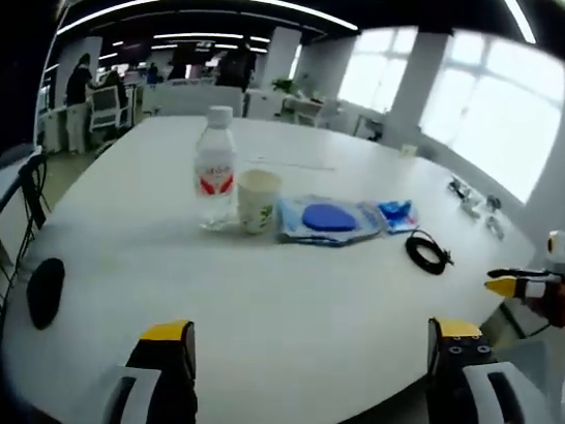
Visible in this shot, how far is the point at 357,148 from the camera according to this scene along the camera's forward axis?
1.013 m

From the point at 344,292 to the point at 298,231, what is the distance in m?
0.122

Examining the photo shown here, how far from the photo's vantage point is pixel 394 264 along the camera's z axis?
34.1cm

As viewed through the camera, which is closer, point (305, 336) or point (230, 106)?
point (305, 336)

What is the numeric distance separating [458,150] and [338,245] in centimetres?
258.7

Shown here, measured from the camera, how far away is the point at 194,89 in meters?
0.977

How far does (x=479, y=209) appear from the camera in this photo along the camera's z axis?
0.849 m

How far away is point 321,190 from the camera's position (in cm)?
51.3

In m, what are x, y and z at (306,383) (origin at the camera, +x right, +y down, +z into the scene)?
(0.019, 0.166, 0.165)

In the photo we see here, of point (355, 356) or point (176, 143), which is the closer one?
point (355, 356)

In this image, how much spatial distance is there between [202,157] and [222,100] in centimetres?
100.4

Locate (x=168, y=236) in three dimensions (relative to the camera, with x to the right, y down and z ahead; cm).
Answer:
(-17.2, 3.3, 29.6)

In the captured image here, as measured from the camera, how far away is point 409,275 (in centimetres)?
32.3

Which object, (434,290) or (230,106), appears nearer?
(434,290)

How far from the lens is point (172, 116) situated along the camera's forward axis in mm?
944

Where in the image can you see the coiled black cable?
[426, 252]

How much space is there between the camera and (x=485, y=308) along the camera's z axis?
10.61 inches

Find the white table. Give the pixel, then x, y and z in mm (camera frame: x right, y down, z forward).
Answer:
[293, 316], at (11, 119, 231)

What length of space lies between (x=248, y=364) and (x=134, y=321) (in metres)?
0.134
